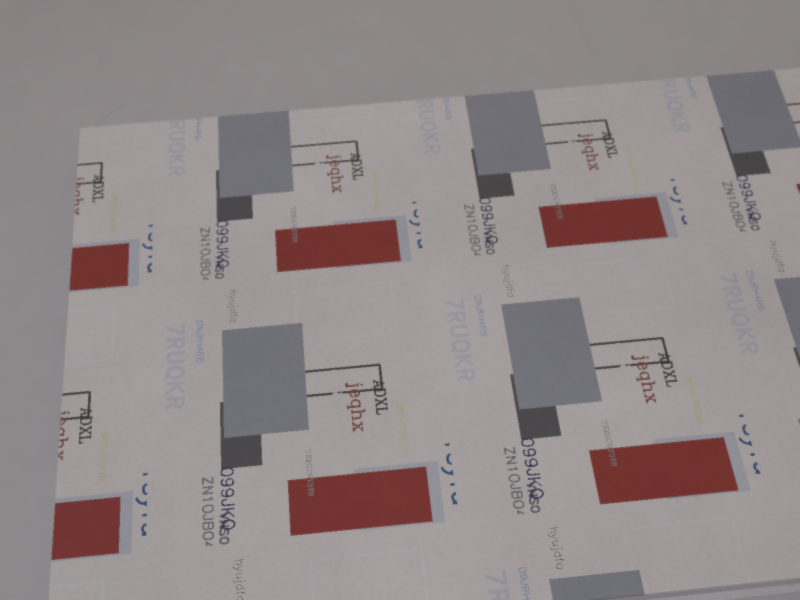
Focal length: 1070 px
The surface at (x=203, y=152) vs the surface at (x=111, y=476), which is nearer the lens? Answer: surface at (x=111, y=476)
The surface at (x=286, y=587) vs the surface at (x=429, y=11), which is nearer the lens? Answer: surface at (x=286, y=587)
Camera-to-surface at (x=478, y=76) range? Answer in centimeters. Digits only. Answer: 26.7
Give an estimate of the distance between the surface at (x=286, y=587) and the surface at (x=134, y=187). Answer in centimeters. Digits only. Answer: 9.7
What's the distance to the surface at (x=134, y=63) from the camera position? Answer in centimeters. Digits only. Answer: 27.0
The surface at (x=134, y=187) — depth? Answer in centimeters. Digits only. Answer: 23.6
